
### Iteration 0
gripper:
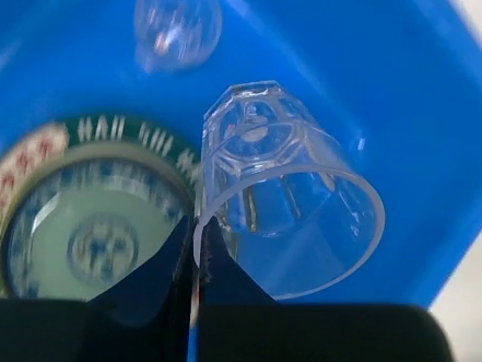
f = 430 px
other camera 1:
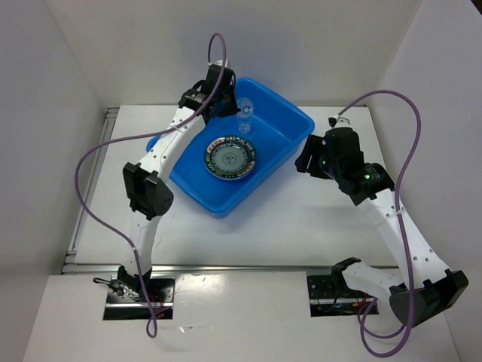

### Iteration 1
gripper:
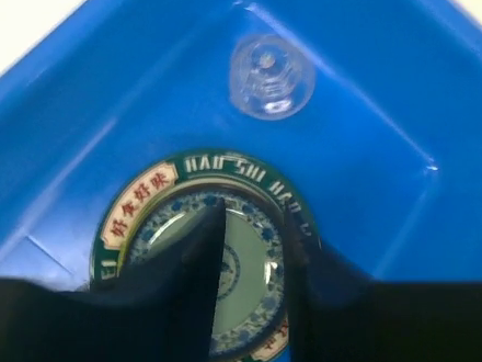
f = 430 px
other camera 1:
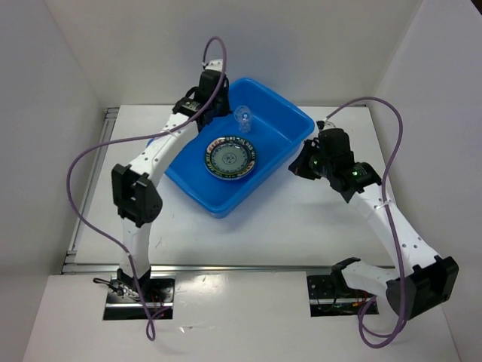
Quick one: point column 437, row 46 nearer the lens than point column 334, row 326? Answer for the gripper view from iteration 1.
no
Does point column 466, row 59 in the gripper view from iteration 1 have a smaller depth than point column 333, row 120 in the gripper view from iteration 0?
yes
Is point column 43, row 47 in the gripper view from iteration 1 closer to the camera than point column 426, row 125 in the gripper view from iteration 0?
yes
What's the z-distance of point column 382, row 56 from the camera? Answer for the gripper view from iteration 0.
13.7 in
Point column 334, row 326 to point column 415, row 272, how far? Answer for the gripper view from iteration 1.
15.3 in
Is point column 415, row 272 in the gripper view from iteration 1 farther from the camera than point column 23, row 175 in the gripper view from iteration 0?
yes
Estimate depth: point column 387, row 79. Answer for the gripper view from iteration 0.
14.3 in
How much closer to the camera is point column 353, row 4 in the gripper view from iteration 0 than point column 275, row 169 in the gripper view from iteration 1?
2.9 in
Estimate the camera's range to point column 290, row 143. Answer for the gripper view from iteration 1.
17.3 in
